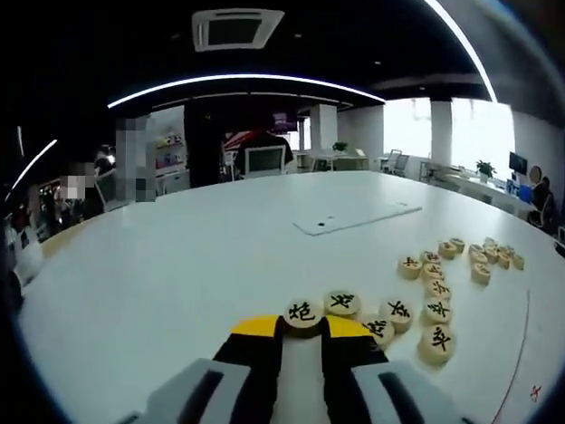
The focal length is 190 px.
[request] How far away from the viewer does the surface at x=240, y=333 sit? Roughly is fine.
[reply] 8 centimetres
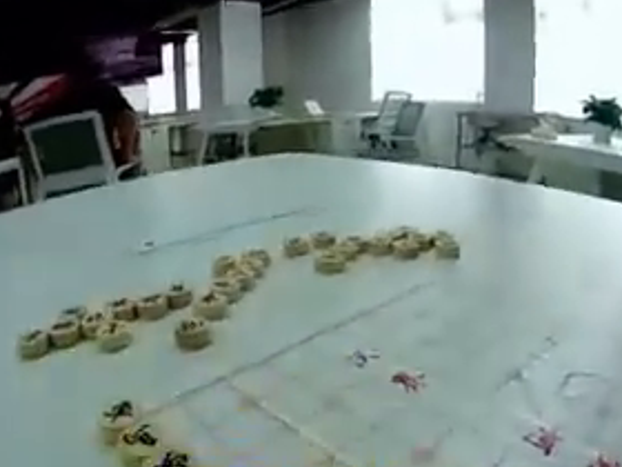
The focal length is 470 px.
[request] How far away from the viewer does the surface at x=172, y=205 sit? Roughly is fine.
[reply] 75 centimetres
